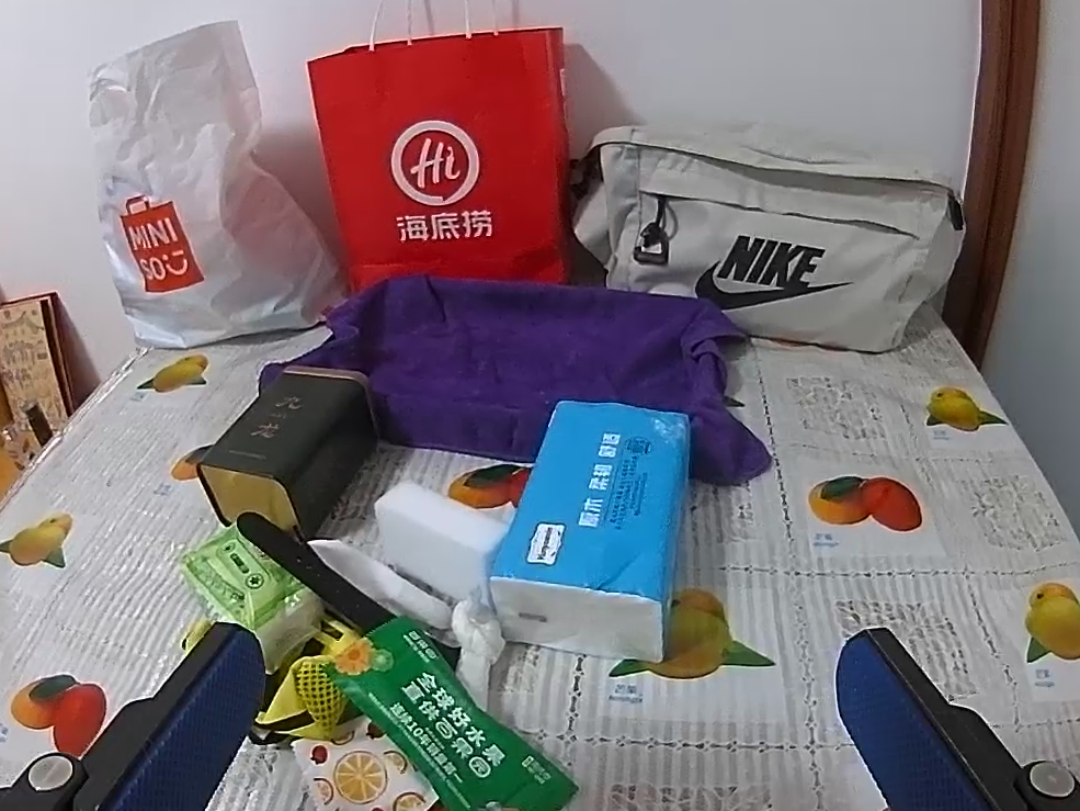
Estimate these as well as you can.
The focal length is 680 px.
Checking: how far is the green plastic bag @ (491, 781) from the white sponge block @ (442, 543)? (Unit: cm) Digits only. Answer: 13.6
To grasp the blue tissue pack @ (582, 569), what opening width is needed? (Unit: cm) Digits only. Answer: 8.8
